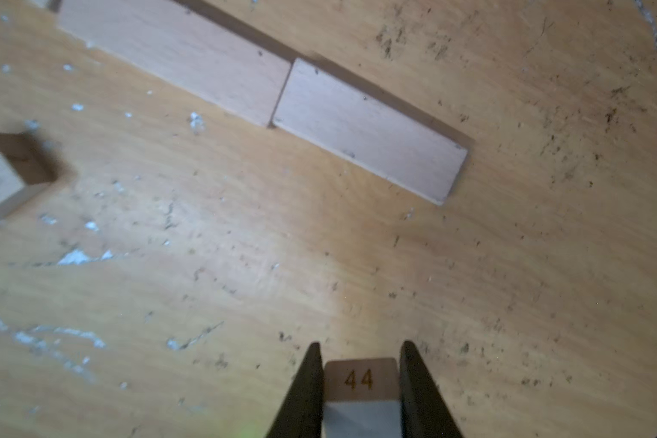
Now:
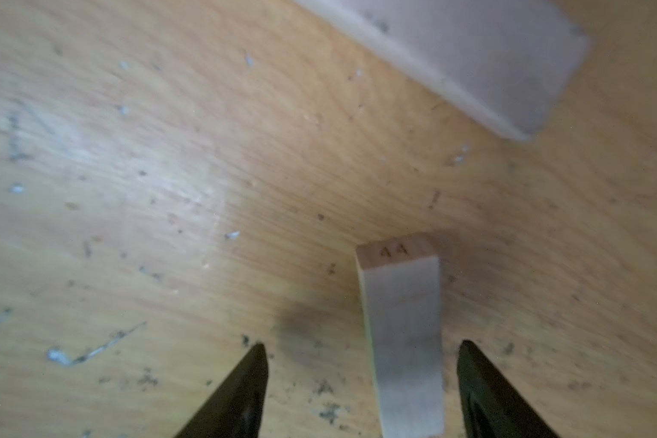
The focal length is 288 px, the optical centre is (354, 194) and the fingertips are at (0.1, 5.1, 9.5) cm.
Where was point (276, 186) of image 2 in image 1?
[300, 236]
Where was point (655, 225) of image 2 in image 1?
[559, 253]
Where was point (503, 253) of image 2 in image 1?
[448, 275]
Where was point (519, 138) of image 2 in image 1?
[437, 204]
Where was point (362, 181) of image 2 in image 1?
[351, 231]
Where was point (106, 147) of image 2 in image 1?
[212, 219]
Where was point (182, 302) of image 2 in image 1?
[244, 308]
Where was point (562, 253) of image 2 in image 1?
[492, 274]
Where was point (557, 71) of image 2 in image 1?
[451, 167]
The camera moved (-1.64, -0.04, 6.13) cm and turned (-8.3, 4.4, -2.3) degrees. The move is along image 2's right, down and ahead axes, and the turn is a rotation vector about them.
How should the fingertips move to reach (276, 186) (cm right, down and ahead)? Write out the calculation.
In image 1: (300, 236)
Lens distortion: small
Corrected for the turn = (300, 236) rotated by (8.3, -4.4, 2.3) degrees = (277, 192)
Shift in y = 192 - 186 = 6 px, too small to triangulate
Estimated depth ≈ 8.5 cm
Right of the camera = (x - centre x) * depth / focal length = (276 - 354) * 8.5 / 288 = -2.3 cm
Down from the camera = (y - centre y) * depth / focal length = (186 - 194) * 8.5 / 288 = -0.2 cm
Offset = (right, down, depth) - fingertips = (-2.3, -0.2, 8.5) - (0.1, 5.1, 9.5) = (-2.4, -5.3, -1.0) cm
Would the fingertips close on that exact spot? no
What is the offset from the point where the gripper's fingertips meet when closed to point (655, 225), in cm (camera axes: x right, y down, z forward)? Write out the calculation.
In image 1: (559, 253)
Lens distortion: small
Corrected for the turn = (559, 253) rotated by (8.3, -4.4, 2.3) degrees = (522, 216)
Shift in x = 522 - 655 = -133 px
Pixels from centre = 522 - 354 = 168 px
Depth = (focal length * move right - pixels from centre * move ahead) / shift = (288 * (-1.64) - 168 * 6.13) / (-133) = (-472.32 - 1029.84) / (-133) = -1502.16 / (-133) = 11.3 cm
Right of the camera = (x - centre x) * depth / focal length = (655 - 354) * 11.3 / 288 = 11.8 cm
Down from the camera = (y - centre y) * depth / focal length = (225 - 194) * 11.3 / 288 = 1.2 cm
Offset = (right, down, depth) - fingertips = (11.8, 1.2, 11.3) - (0.1, 5.1, 9.5) = (11.7, -3.9, 1.8) cm
Would the fingertips close on that exact spot? no
